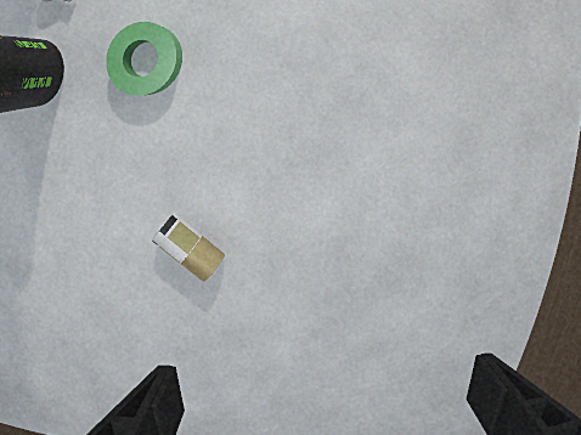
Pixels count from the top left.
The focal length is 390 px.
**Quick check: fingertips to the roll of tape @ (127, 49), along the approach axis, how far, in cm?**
21.4 cm

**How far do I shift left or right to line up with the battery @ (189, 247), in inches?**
4.0 in left

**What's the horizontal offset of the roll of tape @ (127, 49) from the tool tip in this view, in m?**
0.149 m left

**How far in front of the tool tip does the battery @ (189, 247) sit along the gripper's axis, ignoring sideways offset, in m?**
0.223 m

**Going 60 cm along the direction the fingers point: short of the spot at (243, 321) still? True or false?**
False

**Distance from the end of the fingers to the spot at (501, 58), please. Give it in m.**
0.335 m

